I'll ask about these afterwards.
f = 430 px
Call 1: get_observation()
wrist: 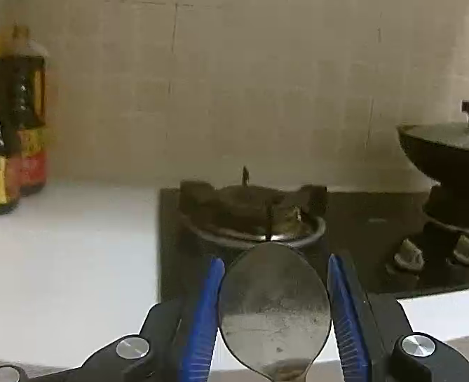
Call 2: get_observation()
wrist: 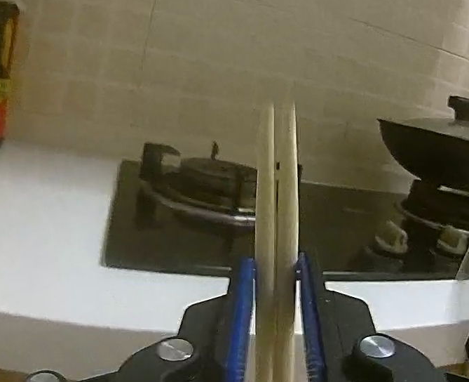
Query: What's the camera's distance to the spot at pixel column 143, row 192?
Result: The spot at pixel column 143, row 192 has a depth from the camera of 557 mm.
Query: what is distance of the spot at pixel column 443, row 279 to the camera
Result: The spot at pixel column 443, row 279 lies at roughly 430 mm from the camera.
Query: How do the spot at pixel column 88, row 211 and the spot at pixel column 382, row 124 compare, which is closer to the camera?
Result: Between the spot at pixel column 382, row 124 and the spot at pixel column 88, row 211, the nearer to the camera turns out to be the spot at pixel column 88, row 211.
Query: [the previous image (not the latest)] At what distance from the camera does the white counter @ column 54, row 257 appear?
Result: The range from the camera to the white counter @ column 54, row 257 is 503 mm.
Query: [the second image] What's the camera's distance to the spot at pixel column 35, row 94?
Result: In camera coordinates, the spot at pixel column 35, row 94 has a depth of 750 mm.
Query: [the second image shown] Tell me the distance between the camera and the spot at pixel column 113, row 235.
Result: The distance between the lens and the spot at pixel column 113, row 235 is 404 mm.
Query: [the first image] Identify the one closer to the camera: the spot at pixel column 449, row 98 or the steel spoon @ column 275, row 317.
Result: Checking the spot at pixel column 449, row 98 against the steel spoon @ column 275, row 317, the one with less depth is the steel spoon @ column 275, row 317.
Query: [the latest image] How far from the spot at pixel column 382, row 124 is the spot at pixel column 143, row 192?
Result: The spot at pixel column 382, row 124 lies at a distance from the spot at pixel column 143, row 192 of about 424 mm.
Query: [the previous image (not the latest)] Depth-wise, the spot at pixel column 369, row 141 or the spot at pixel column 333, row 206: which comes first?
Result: Of the spot at pixel column 369, row 141 and the spot at pixel column 333, row 206, the camera is closer to the spot at pixel column 333, row 206.
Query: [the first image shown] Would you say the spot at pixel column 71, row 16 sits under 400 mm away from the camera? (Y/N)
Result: N
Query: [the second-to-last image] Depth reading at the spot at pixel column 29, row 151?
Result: The depth of the spot at pixel column 29, row 151 is 670 mm.
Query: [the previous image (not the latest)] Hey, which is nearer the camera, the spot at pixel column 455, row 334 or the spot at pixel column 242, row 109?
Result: The spot at pixel column 455, row 334 and the spot at pixel column 242, row 109 differ in depth, and the closer of them is the spot at pixel column 455, row 334.
